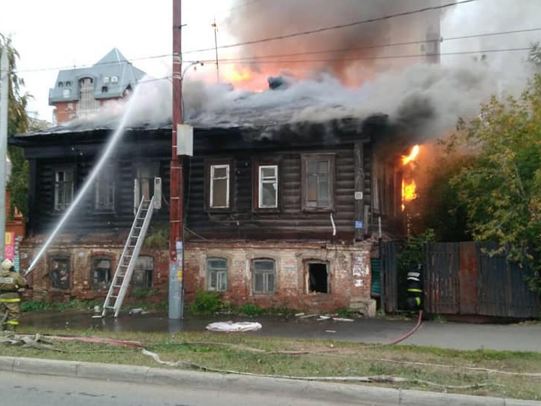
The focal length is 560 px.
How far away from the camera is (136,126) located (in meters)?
16.0

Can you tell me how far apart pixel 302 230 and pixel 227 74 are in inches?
334

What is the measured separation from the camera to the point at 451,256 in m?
13.3

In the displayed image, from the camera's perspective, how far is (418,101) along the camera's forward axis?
1391 centimetres

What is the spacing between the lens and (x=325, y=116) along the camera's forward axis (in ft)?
45.3

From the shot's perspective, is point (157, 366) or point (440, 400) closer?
point (440, 400)

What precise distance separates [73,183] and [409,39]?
40.4 ft

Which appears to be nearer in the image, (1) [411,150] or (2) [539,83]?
(2) [539,83]

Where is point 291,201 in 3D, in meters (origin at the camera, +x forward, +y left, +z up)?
(14.69, -0.56, 0.03)

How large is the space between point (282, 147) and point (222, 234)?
2.80m

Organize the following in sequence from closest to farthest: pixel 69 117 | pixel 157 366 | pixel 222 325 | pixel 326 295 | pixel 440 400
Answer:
pixel 440 400
pixel 157 366
pixel 222 325
pixel 326 295
pixel 69 117

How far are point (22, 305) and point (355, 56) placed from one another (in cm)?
1319

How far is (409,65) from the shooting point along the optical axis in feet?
57.0

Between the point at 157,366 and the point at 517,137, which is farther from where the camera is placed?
the point at 517,137

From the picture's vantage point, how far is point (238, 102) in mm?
17831

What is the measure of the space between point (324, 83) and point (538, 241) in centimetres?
839

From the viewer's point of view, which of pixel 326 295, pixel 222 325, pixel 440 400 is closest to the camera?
pixel 440 400

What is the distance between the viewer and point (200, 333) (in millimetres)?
10755

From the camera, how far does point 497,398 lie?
5.89m

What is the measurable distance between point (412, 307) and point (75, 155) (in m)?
10.4

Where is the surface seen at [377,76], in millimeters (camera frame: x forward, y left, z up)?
(17676, -3341, 3953)

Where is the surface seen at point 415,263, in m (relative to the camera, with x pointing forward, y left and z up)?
(14.16, -3.63, -1.51)

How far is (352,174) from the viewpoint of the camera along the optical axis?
14266 mm
